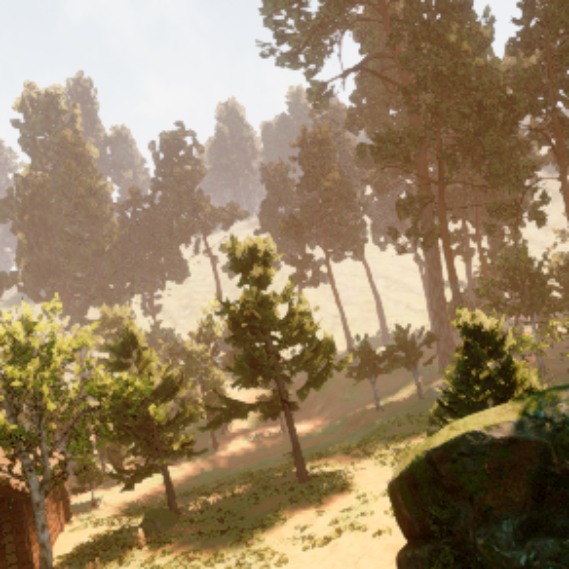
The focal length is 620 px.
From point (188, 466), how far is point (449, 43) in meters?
34.0

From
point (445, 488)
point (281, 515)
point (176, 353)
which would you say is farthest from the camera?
point (176, 353)

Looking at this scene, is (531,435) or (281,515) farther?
(281,515)

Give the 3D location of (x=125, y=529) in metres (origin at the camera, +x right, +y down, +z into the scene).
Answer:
(-7.05, 11.26, 30.05)

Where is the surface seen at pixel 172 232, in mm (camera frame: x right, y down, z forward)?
(-12656, -6110, 76467)

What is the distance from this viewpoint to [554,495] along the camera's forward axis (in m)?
9.07

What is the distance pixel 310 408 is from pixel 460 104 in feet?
97.6

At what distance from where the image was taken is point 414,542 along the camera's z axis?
12.1 metres

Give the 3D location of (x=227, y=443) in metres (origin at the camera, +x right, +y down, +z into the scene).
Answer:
(-4.31, 12.94, 51.99)

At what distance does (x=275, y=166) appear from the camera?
77471 millimetres

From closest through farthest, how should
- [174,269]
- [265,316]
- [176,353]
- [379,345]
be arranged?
[265,316] → [176,353] → [379,345] → [174,269]

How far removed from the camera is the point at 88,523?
33627mm

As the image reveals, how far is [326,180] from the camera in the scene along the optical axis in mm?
63910

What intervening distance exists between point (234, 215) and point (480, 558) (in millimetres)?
70618

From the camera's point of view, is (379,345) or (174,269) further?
(174,269)

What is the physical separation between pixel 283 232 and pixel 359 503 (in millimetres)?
41248

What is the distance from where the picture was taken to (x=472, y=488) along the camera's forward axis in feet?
32.1

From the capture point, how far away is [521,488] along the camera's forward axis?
932 centimetres

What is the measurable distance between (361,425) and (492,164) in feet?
63.2

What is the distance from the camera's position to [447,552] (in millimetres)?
9711

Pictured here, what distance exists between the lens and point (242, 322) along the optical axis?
87.1ft

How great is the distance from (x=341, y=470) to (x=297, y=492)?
2333 mm

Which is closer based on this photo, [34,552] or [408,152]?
[34,552]
